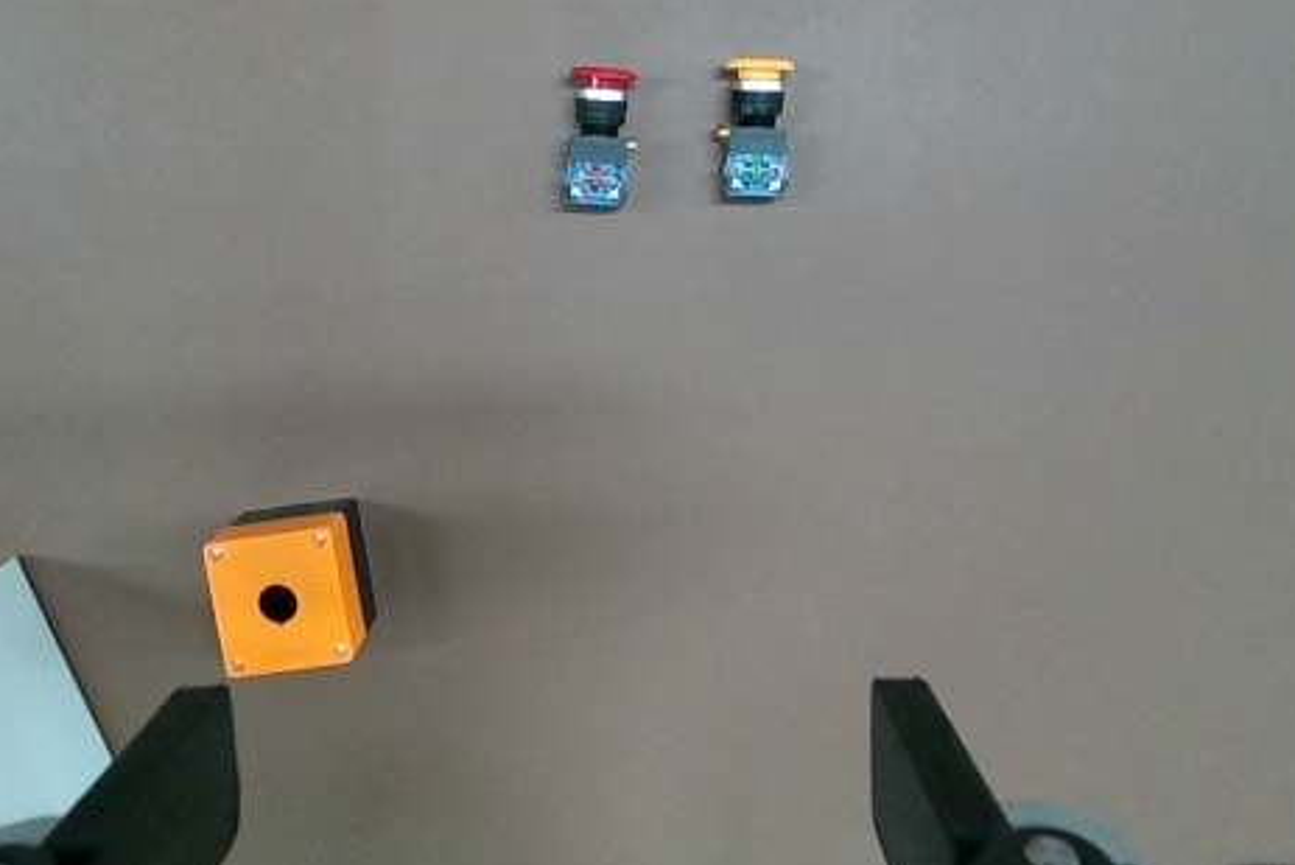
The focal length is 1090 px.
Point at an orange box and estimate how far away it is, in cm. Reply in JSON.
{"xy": [292, 594], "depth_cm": 60.2}
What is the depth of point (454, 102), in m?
0.627
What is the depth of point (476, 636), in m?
0.659
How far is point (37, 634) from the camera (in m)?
0.637
